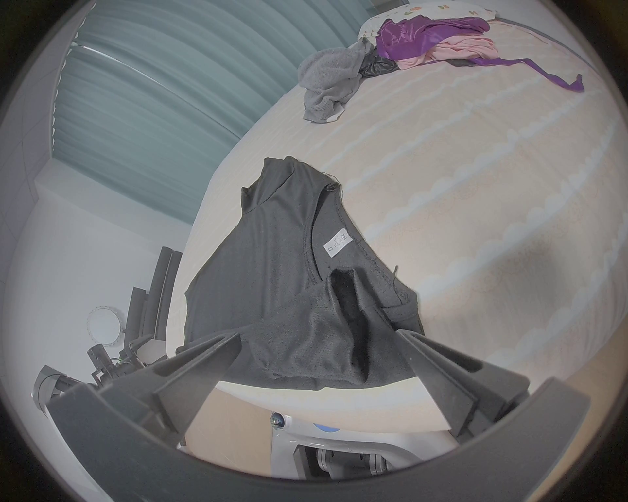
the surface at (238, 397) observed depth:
206 millimetres
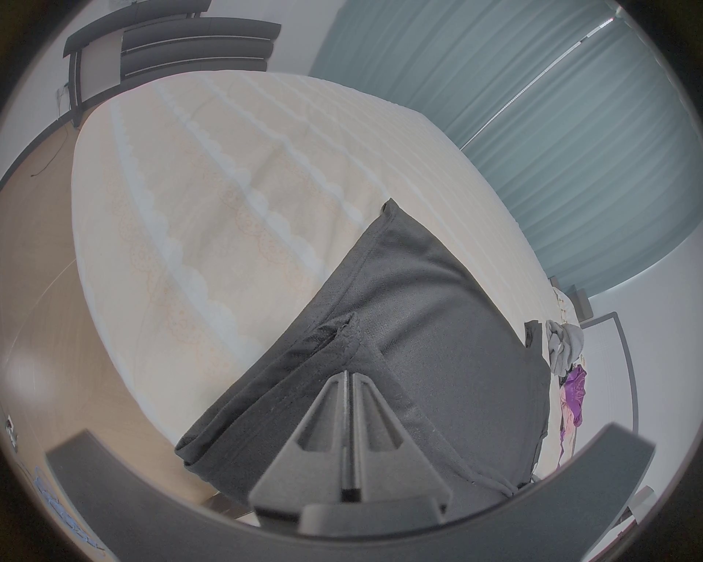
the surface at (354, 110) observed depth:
344 millimetres
